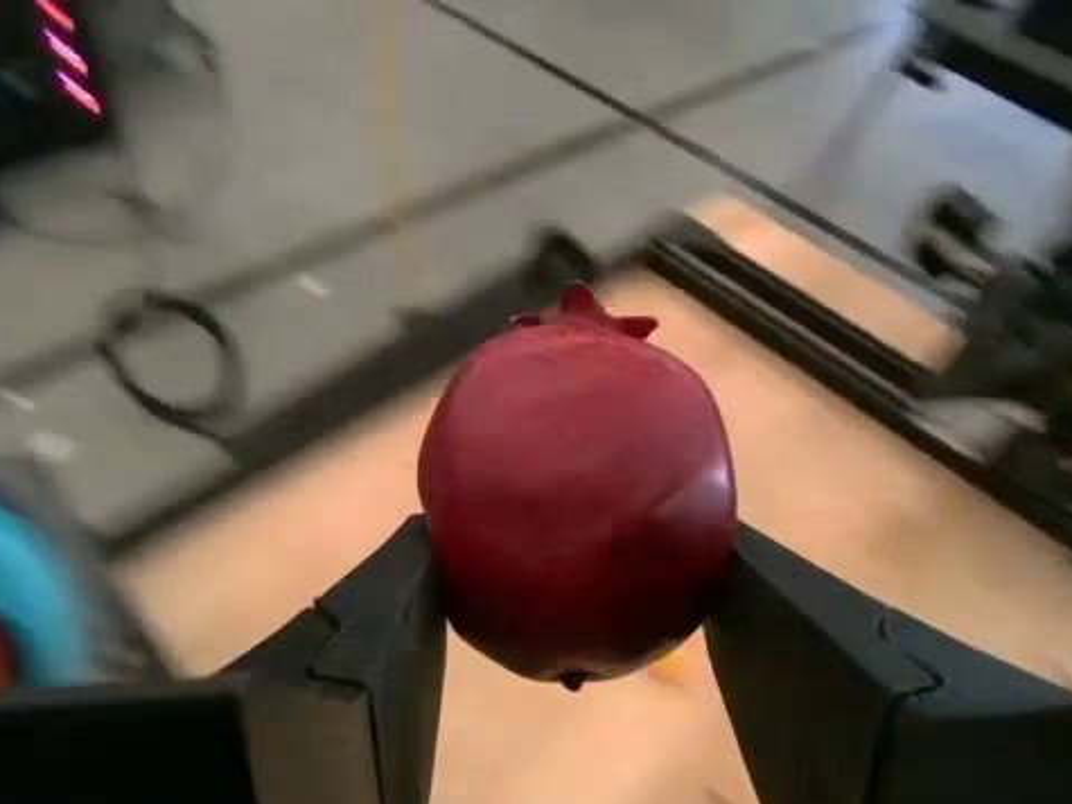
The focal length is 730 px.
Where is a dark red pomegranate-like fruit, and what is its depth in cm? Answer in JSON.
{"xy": [576, 473], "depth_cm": 8.6}
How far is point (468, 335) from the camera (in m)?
0.60
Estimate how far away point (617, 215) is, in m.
2.29
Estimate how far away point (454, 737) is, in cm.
40.4
